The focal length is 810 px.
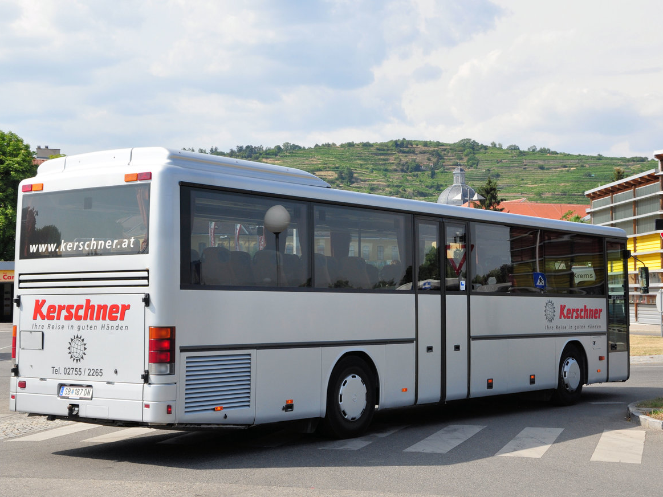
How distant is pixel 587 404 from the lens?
14.6 m

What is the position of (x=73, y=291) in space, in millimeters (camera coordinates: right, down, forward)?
(-2775, 464, 8767)

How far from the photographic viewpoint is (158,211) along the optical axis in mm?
8240

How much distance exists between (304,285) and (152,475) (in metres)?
2.88

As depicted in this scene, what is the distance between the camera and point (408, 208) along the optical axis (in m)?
11.4

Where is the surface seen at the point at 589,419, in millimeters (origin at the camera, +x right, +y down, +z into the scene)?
(3896, 2584, 12253)

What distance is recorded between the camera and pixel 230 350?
871cm

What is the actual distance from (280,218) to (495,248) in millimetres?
4633

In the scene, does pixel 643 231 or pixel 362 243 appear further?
pixel 643 231

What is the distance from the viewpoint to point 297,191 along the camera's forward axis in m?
9.77

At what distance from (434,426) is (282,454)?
3253mm

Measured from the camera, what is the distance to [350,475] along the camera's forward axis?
7843 mm

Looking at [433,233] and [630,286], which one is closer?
[433,233]

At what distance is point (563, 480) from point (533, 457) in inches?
48.6

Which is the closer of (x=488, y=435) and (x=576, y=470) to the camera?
(x=576, y=470)

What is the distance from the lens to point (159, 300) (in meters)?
8.15

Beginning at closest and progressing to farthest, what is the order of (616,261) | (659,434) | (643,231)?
(659,434), (616,261), (643,231)

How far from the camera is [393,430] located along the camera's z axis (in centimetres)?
1109

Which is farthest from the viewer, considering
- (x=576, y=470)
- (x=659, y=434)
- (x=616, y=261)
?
(x=616, y=261)

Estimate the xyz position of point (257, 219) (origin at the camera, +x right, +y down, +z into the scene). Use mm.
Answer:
(-841, -333, 9237)

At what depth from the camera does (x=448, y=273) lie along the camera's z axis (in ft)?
39.2

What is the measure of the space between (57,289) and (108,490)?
265 cm

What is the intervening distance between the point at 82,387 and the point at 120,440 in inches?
85.9
